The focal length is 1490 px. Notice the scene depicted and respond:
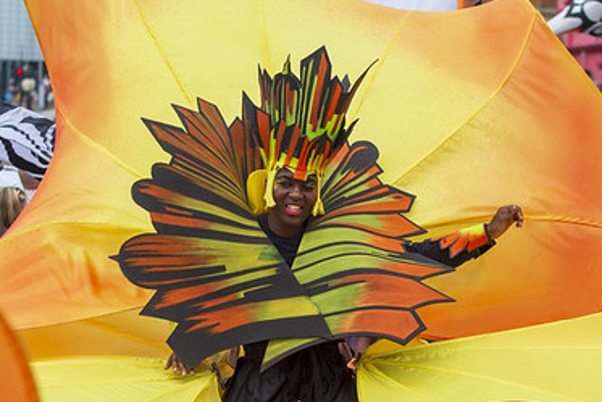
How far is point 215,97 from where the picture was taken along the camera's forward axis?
20.8 feet

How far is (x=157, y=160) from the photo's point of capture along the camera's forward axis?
6.21 metres

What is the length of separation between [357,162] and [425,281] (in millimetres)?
600

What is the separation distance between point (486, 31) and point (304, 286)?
156 cm

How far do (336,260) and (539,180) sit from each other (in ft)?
3.45

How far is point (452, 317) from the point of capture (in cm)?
611

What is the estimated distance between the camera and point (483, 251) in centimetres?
575

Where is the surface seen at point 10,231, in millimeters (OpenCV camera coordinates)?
(-1235, 130, 6310)

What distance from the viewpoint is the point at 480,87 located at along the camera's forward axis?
641 cm

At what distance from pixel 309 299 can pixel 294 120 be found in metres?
0.83

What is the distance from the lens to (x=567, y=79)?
6388 millimetres

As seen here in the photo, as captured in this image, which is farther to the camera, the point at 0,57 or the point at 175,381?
the point at 0,57

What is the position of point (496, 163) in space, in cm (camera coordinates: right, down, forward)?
(83, -16, 631)

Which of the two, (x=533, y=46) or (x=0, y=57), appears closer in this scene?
(x=533, y=46)

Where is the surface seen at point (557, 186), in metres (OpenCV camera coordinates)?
(1.08, -0.06, 6.25)

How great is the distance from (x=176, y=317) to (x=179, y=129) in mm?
929

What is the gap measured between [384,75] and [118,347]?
5.37ft

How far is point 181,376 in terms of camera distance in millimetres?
5648

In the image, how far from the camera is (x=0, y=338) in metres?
3.10

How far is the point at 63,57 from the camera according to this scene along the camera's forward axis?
6.62 meters
